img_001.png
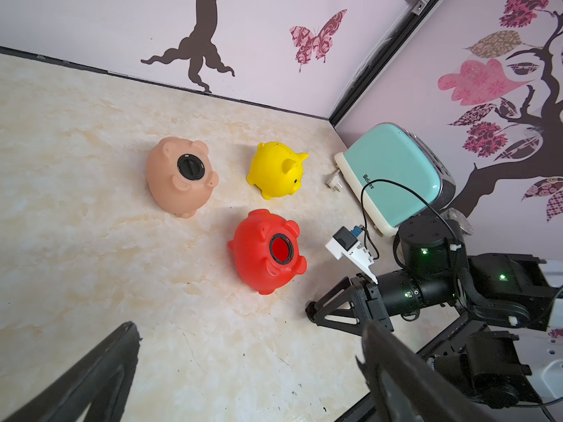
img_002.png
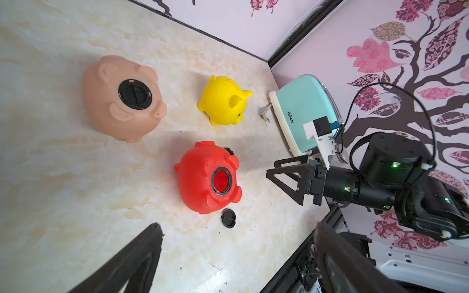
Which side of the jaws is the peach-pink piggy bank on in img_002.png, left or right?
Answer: left
